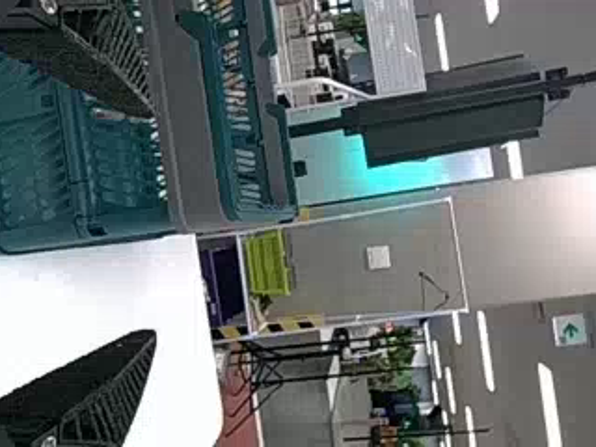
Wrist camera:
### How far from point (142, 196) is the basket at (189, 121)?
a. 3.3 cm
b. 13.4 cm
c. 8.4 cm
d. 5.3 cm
c

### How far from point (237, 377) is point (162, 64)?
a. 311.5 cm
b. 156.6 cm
a

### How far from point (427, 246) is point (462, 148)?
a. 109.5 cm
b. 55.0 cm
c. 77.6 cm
c

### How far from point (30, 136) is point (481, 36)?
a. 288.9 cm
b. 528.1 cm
b

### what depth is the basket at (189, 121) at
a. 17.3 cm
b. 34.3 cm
b

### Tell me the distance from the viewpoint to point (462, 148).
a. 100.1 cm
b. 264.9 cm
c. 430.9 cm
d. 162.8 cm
d

